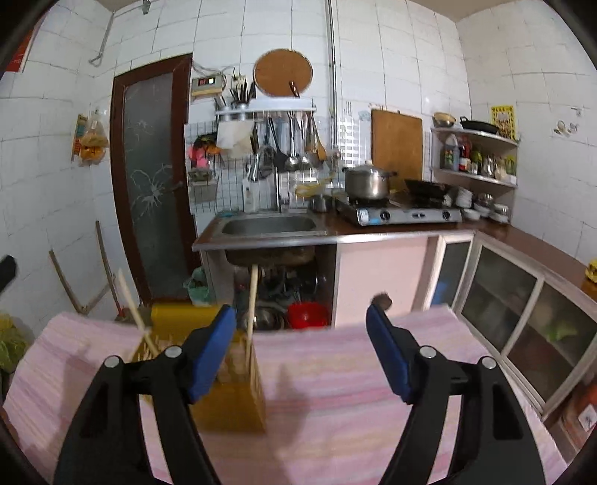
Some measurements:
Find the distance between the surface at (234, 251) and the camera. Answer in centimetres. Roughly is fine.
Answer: The camera is 104 cm from the surface at (234, 251).
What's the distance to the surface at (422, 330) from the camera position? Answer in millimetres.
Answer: 396 mm or so.
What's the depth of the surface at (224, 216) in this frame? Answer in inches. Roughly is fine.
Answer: The depth is 52 in.
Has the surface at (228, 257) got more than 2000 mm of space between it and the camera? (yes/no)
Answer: No.
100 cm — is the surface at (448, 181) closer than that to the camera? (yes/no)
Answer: No.
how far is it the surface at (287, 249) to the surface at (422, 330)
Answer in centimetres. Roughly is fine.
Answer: My estimate is 74 cm.
